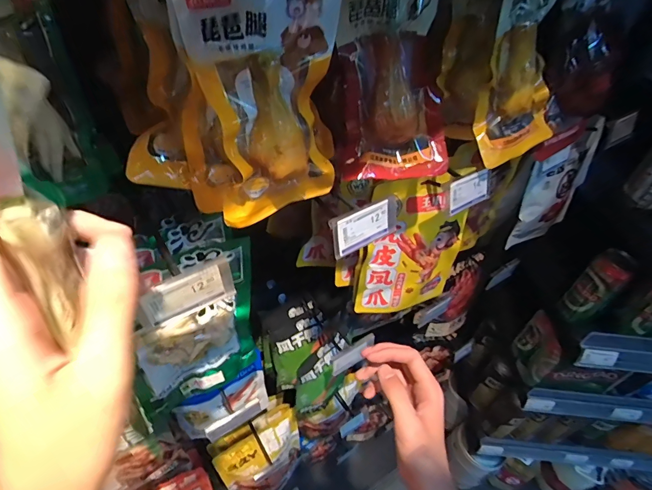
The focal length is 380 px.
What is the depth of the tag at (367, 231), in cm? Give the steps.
Edges: (333, 240), (396, 214)
Real span ≈ 7.2 cm
Span in the image = √((396 − 333)² + (240 − 214)²) = 68 px
Distance = focal length × real span ÷ span in the image = 380 × 7.2 ÷ 68 = 40.2 cm
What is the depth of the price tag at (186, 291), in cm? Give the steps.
Edges: (138, 312), (231, 275)
Real span ≈ 8.5 cm
Span in the image = √((231 − 138)² + (312 − 275)²) = 100 px
Distance = focal length × real span ÷ span in the image = 380 × 8.5 ÷ 100 = 32.3 cm
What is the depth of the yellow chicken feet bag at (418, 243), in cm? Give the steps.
Edges: (423, 178), (396, 312)
Real span ≈ 20.4 cm
Span in the image = √((423 − 396)² + (312 − 178)²) = 137 px
Distance = focal length × real span ÷ span in the image = 380 × 20.4 ÷ 137 = 56.6 cm
